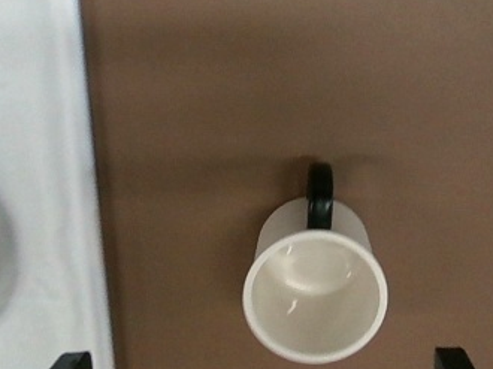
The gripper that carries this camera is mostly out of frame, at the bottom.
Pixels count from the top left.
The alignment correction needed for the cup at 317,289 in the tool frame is 2.5 centimetres right and 8.6 centimetres down.
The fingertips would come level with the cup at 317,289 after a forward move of 28.9 centimetres.
